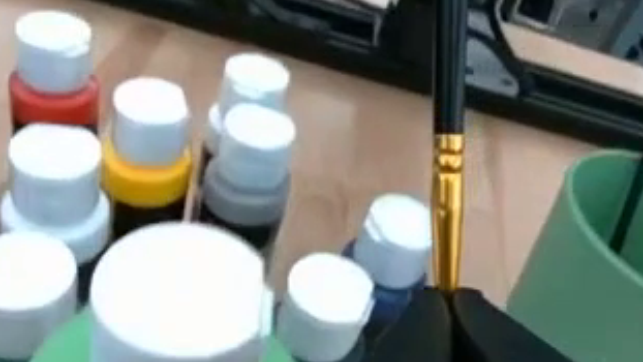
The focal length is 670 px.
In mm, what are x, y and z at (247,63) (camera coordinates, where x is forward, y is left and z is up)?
(279, 30, 48)

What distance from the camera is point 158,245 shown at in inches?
4.18

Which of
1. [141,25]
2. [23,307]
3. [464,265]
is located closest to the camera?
[23,307]

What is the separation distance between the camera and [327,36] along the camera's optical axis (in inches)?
18.95

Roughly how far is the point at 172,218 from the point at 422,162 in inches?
8.21

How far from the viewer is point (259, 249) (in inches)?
10.58

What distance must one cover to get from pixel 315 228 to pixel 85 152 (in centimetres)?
16.5

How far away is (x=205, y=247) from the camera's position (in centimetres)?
10.8

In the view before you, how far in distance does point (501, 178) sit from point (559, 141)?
86 mm

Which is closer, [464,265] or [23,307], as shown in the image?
[23,307]

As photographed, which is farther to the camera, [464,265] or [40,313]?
[464,265]

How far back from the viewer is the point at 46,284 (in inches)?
6.82

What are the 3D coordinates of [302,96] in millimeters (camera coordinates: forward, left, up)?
(453, 12, 56)

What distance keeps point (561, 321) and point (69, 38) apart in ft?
0.69

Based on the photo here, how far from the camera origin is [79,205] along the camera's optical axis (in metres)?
0.21

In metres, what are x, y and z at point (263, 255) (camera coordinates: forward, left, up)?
(0.273, 0.023, -0.030)

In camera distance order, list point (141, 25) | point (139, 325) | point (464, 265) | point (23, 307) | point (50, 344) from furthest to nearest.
1. point (141, 25)
2. point (464, 265)
3. point (23, 307)
4. point (50, 344)
5. point (139, 325)

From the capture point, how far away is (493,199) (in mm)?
419

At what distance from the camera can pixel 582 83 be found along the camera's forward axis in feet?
1.75

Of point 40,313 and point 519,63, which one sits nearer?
point 40,313

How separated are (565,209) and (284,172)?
0.10m

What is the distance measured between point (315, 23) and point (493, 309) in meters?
0.42

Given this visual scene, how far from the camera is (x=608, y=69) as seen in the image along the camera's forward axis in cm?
61.3
